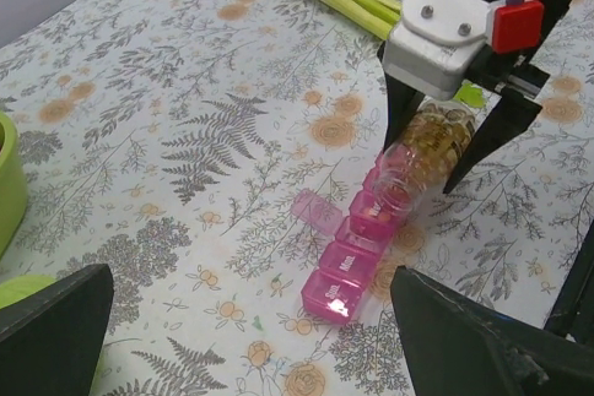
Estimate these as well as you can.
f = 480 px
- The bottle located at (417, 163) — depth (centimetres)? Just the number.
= 34.7
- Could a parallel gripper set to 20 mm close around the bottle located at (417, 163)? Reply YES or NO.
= NO
